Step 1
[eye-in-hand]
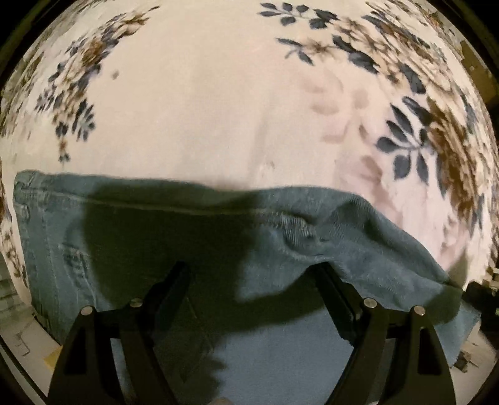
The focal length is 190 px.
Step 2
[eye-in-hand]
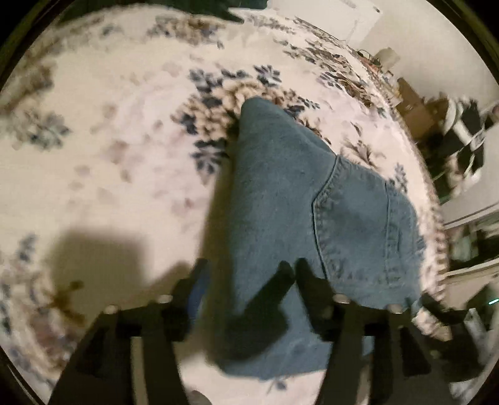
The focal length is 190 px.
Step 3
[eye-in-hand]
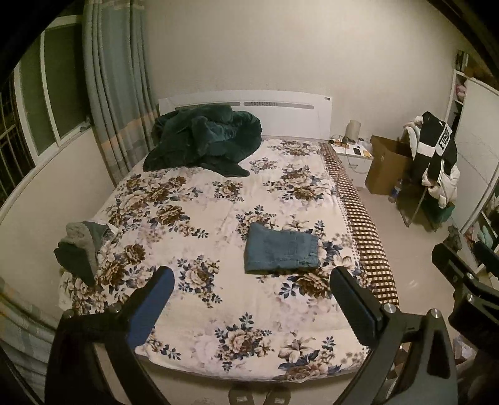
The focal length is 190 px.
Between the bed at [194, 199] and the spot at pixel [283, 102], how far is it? 143.5 centimeters.
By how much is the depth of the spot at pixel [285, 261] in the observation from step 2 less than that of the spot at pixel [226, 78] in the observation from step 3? 149.0 centimeters.
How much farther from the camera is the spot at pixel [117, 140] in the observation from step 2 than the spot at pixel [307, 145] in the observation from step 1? 2.1 centimeters.
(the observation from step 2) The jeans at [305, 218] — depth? 14.2 centimeters.
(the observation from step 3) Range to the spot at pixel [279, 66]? 150.1 centimeters.
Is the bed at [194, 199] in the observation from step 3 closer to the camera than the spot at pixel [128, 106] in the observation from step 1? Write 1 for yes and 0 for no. 0
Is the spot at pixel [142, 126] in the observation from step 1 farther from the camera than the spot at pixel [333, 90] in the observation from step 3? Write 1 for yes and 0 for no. 0
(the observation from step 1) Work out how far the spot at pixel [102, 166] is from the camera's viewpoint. 12.1 centimeters.
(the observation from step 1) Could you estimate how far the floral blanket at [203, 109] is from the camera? 12.1 centimeters.
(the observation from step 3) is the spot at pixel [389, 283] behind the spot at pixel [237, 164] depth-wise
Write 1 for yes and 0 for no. 0
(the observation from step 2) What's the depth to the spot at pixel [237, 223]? 12.2 centimeters.
